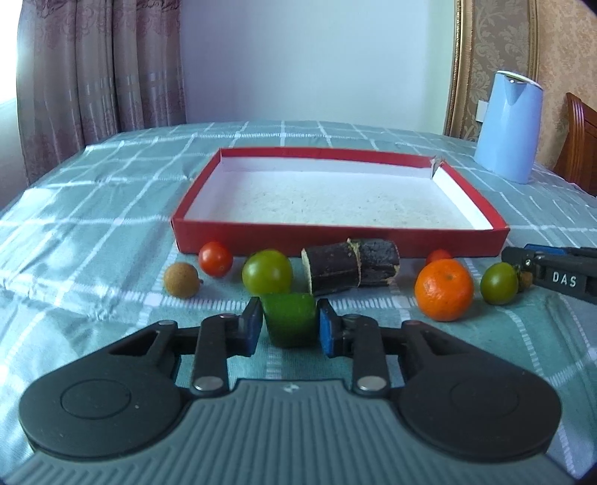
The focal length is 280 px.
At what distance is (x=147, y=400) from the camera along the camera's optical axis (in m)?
0.050

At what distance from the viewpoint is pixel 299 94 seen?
1115 millimetres

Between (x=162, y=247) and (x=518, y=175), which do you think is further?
(x=518, y=175)

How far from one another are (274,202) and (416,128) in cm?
104.5

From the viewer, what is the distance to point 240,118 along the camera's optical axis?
48.44 inches

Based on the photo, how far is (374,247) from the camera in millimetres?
192

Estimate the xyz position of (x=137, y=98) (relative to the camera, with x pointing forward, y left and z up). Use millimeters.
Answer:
(889, 616, 555)

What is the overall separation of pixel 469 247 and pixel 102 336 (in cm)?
30.7

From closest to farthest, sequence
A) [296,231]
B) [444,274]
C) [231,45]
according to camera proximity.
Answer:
[444,274], [296,231], [231,45]

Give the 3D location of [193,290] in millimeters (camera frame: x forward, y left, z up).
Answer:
(183, 68, -37)

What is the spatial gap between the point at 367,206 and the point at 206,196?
0.179m

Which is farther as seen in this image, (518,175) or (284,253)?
(518,175)

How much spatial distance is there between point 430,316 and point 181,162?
0.402m

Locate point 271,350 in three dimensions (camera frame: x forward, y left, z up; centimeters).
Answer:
(14.7, 1.1, -6.3)

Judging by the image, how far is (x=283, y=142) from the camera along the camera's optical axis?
1.638ft

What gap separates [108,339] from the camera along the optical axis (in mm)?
144

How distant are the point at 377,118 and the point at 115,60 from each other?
111.0cm

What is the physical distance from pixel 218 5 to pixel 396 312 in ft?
4.600

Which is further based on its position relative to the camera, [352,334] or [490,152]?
[490,152]

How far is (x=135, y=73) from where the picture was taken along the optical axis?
826mm

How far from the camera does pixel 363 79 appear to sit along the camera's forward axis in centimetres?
101.6

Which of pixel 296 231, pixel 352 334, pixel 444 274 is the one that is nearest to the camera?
pixel 352 334

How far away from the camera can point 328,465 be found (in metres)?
0.038
